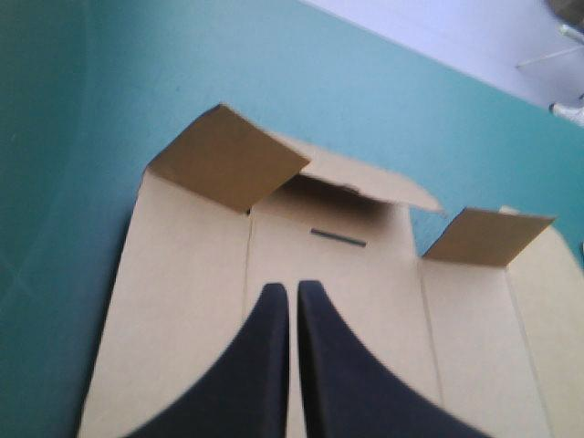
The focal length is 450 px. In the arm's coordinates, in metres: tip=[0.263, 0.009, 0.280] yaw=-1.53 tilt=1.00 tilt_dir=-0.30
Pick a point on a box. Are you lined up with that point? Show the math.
Box: pixel (244, 207)
Spot straight below the gripper: (137, 410)
Offset right in the image ~ 0.061 m
Offset up in the image ~ 0.155 m
Image right, in the arm's axes = (cos(yaw), sin(yaw)) = (cos(-1.53), sin(-1.53)) = (0.041, -0.999)
Image up, in the arm's axes = (-sin(yaw), cos(yaw)) = (0.999, 0.041)
Move = offset right * image right + offset up * image up = 0.061 * (0.041, -0.999) + 0.155 * (0.999, 0.041) = (0.157, -0.055) m
New position = tip + move = (0.263, 0.009) + (0.157, -0.055) = (0.420, -0.046) m
Distance to move = sqrt(0.157**2 + (-0.055)**2) = 0.166 m
Lined up (within 0.02 m)? 0.166 >= 0.02, so no
